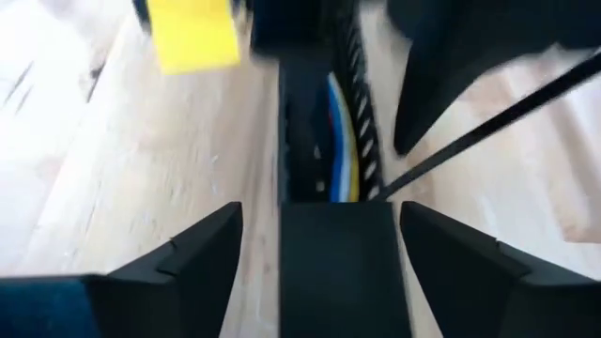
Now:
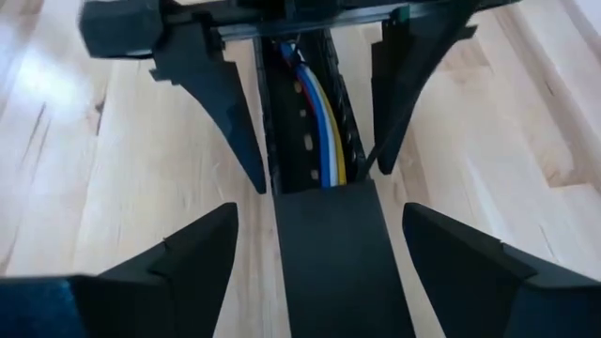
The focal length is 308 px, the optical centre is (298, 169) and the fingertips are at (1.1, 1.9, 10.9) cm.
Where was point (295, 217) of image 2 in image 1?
[299, 226]
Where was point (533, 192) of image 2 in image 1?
[546, 242]
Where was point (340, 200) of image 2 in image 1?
[350, 215]
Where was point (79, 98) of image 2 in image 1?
[75, 60]
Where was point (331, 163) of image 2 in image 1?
[344, 179]
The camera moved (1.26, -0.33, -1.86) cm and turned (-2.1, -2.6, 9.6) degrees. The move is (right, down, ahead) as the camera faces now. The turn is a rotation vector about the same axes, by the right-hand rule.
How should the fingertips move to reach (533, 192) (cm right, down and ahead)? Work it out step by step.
Same point in image 1: (546, 242)
Lens distortion: small
Corrected for the turn = (546, 242) rotated by (2.1, 2.6, -9.6) degrees = (577, 188)
Parallax in x = 577 - 533 = 44 px
Pixels from centre = 577 - 298 = 279 px
Depth = (focal length · move right - pixels from centre · move ahead) / parallax = (308 · 1.26 - 279 · (-1.86)) / 44 = (388.08 - (-518.94)) / 44 = 907.02 / 44 = 20.6 cm
Right of the camera ≈ 16.0 cm
Down from the camera ≈ 1.6 cm
From the fingertips = (right, down, depth) - fingertips = (16.0, 1.6, 20.6) - (1.1, 1.9, 10.9) = (14.9, -0.3, 9.7) cm
Is that point where the fingertips would close? no
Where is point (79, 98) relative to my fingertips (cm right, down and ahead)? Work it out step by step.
Same point in image 1: (75, 60)
Lens distortion: small
Corrected for the turn = (75, 60) rotated by (2.1, 2.6, -9.6) degrees = (78, 88)
Parallax in y = 88 - 98 = -10 px
Pixels from centre = 88 - 169 = -81 px
Depth = (focal length · move down - pixels from centre · move ahead) / parallax = (308 · (-0.33) - (-81) · (-1.86)) / (-10) = (-101.64 - 150.66) / (-10) = -252.3 / (-10) = 25.2 cm
Right of the camera ≈ -18.1 cm
Down from the camera ≈ -5.9 cm
From the fingertips = (right, down, depth) - fingertips = (-18.1, -5.9, 25.2) - (1.1, 1.9, 10.9) = (-19.2, -7.8, 14.3) cm
Is that point where the fingertips would close? no
